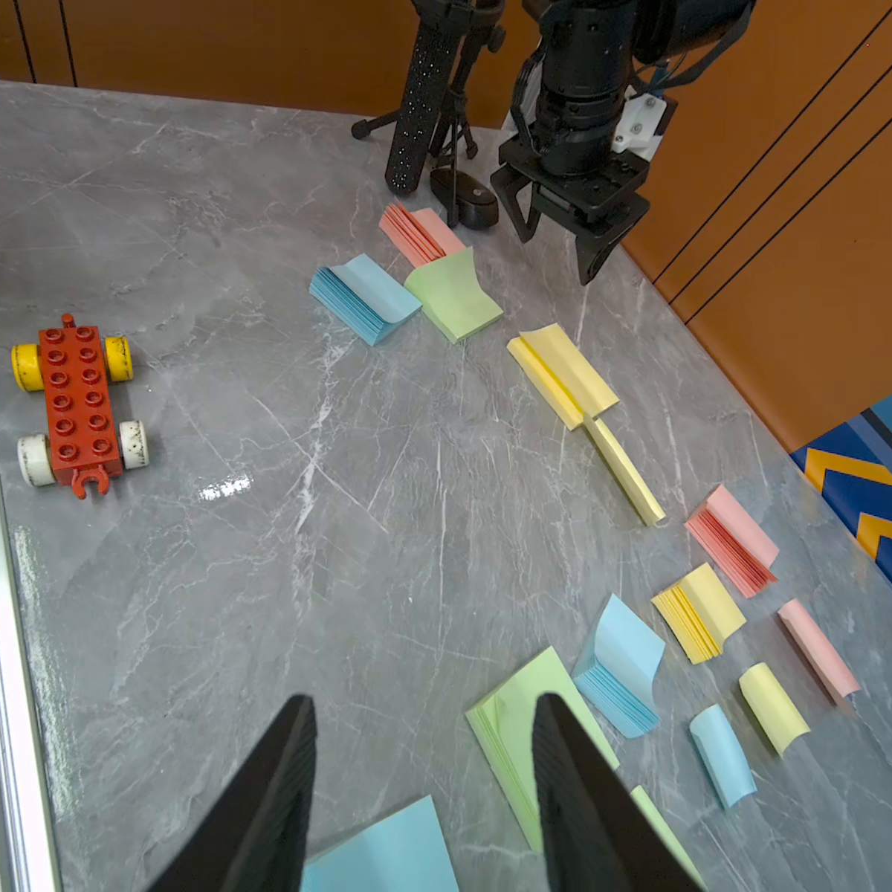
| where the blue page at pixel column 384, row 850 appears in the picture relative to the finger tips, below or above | below |
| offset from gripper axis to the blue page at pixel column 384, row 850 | left: 0.022 m, then down: 0.201 m |
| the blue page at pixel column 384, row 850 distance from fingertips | 0.216 m |
